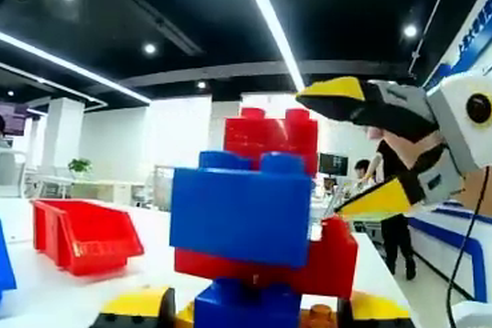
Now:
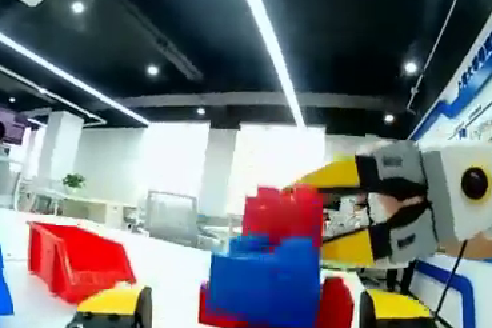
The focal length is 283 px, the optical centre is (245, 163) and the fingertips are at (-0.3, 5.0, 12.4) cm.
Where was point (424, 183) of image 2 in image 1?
[433, 120]
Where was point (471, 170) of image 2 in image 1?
[474, 96]
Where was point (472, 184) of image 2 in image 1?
[476, 109]
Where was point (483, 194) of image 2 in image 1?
[488, 116]
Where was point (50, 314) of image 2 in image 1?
[55, 287]
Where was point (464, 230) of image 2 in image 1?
[479, 153]
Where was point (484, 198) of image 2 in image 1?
[490, 120]
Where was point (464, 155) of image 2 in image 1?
[466, 85]
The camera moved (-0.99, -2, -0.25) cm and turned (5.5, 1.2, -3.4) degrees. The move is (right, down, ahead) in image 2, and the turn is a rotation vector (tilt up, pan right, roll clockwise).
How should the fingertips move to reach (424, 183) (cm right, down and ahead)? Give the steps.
Same point in image 1: (433, 120)
Lens distortion: too large to triangulate
Estimated depth ≈ 18.7 cm
Right of the camera ≈ 13.9 cm
Down from the camera ≈ 1.5 cm
From the fingertips = (right, down, depth) − fingertips = (13.9, 1.5, 18.7) − (-0.3, 5.0, 12.4) = (14.2, -3.5, 6.3) cm
Is that point where the fingertips would close? no
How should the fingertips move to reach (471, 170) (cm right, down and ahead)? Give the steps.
Same point in image 1: (474, 96)
Lens distortion: too large to triangulate
Estimated depth ≈ 14.8 cm
Right of the camera ≈ 15.5 cm
Down from the camera ≈ 0.4 cm
From the fingertips = (right, down, depth) − fingertips = (15.5, 0.4, 14.8) − (-0.3, 5.0, 12.4) = (15.8, -4.6, 2.4) cm
Is that point where the fingertips would close? no
